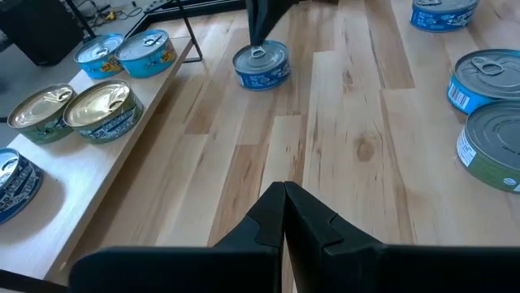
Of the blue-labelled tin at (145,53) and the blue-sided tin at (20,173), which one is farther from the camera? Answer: blue-labelled tin
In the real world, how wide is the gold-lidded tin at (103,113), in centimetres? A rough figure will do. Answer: 8
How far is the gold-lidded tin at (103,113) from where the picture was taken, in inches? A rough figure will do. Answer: 12
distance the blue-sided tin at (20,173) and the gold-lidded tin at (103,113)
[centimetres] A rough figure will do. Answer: 10
